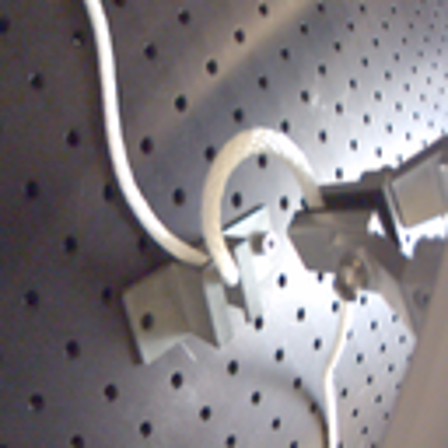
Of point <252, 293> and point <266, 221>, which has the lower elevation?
point <266, 221>
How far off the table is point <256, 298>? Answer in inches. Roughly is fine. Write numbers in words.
one inch
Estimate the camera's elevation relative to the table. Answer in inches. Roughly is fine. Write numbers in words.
six inches
